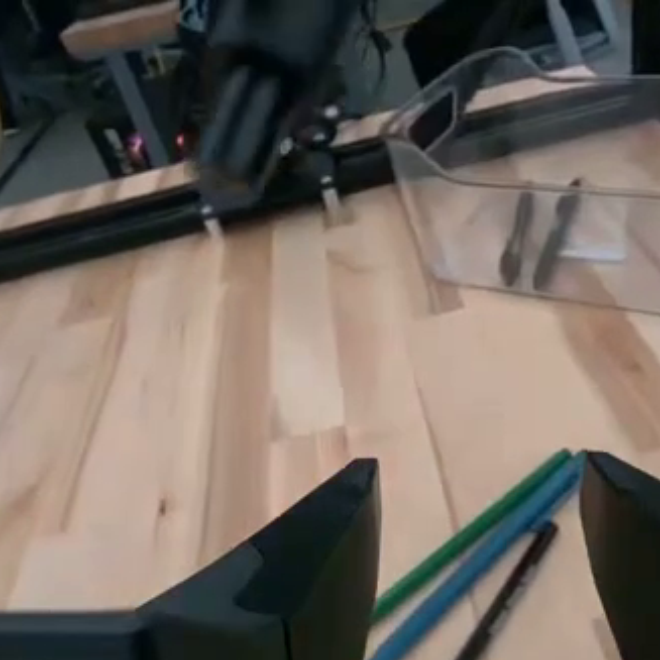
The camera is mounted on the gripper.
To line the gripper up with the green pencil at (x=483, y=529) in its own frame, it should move 0.8 in to the right and 4.6 in down.
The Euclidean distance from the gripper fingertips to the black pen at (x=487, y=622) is 7.0 in.
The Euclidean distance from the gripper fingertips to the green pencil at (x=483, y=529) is 7.8 in.
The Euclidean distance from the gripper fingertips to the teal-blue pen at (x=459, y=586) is 7.3 in.
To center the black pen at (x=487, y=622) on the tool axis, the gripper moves 0.7 in to the right and 5.2 in down.
